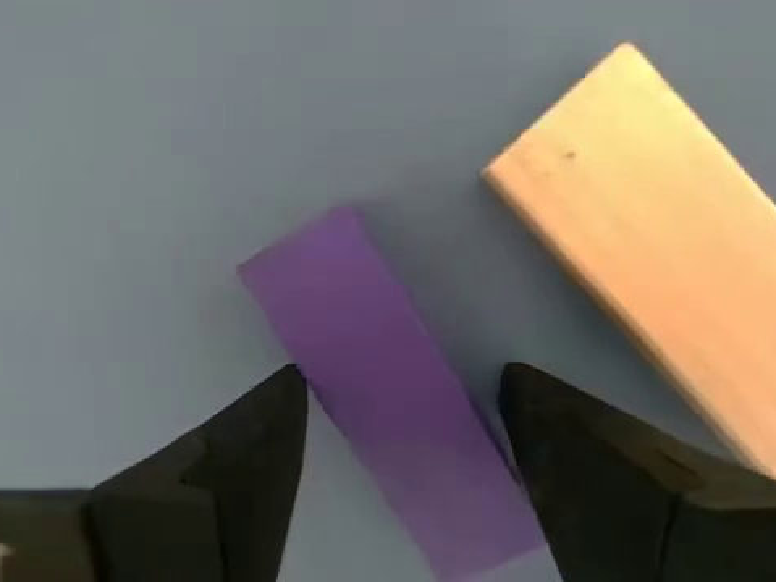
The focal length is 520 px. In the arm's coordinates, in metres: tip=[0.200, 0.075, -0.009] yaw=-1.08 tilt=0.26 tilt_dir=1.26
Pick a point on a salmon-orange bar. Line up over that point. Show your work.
Salmon-orange bar: pixel (676, 267)
Spot straight below the gripper: (404, 383)
Gap right in the picture: about 0.047 m
Gap up in the picture: about 0.026 m
Picture right, in the arm's axes = (cos(yaw), sin(yaw)) = (cos(-1.08), sin(-1.08)) = (0.471, -0.882)
Picture up, in the arm's axes = (-sin(yaw), cos(yaw)) = (0.882, 0.471)
Move = gap right * picture right + gap up * picture up = 0.047 * (0.471, -0.882) + 0.026 * (0.882, 0.471) = (0.045, -0.029) m
New position = tip + move = (0.200, 0.075) + (0.045, -0.029) = (0.245, 0.046) m
Length of the move = sqrt(0.045^2 + (-0.029)^2) = 0.054 m
Lined up before the move (within 0.02 m)? 0.054 >= 0.02, so no
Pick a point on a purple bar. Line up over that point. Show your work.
Purple bar: pixel (377, 380)
Spot straight below the gripper: (404, 383)
Gap right in the picture: about -0.005 m
Gap up in the picture: about 0.004 m
Picture right, in the arm's axes = (cos(yaw), sin(yaw)) = (cos(-1.08), sin(-1.08)) = (0.471, -0.882)
Picture up, in the arm's axes = (-sin(yaw), cos(yaw)) = (0.882, 0.471)
Move = gap right * picture right + gap up * picture up = -0.005 * (0.471, -0.882) + 0.004 * (0.882, 0.471) = (0.001, 0.006) m
New position = tip + move = (0.200, 0.075) + (0.001, 0.006) = (0.201, 0.081) m
Length of the move = sqrt(0.001^2 + 0.006^2) = 0.006 m
Lined up before the move (within 0.02 m)? 0.006 < 0.02, so yes
